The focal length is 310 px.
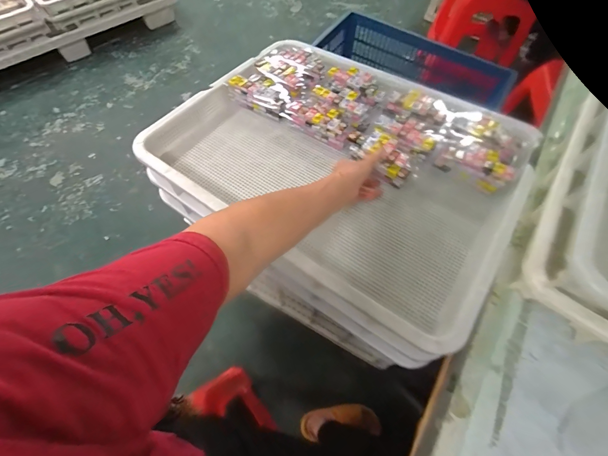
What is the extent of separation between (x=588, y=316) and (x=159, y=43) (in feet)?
7.410

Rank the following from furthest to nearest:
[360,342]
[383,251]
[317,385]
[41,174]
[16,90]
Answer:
[16,90]
[41,174]
[317,385]
[360,342]
[383,251]

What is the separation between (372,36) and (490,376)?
1.291 meters

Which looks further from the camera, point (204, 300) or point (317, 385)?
point (317, 385)

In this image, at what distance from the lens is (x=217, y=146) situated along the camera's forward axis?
25.32 inches

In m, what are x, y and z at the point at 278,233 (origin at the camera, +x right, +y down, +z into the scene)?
(-0.026, 0.006, 0.319)

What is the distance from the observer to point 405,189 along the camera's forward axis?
56.6 cm

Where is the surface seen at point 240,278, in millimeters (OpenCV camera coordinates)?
(-61, 49, 295)

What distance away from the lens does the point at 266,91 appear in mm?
648

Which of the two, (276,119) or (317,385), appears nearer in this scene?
(276,119)

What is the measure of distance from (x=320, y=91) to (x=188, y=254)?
1.767 ft

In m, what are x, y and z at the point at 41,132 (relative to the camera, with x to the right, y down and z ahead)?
(-1.281, -0.468, 1.497)

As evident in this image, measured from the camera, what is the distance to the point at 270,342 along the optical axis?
3.579 feet

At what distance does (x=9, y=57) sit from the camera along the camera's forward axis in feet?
5.079

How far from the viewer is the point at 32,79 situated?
164.8 cm

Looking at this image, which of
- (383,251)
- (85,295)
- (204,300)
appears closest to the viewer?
(85,295)

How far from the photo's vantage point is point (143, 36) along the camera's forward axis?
183.5 centimetres

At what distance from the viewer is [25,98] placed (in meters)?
1.595

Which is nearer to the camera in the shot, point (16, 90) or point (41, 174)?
point (41, 174)

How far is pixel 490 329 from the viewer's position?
0.429m

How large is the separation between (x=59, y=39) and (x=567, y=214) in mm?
2261

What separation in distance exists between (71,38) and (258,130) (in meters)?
1.719

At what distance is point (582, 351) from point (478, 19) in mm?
1588
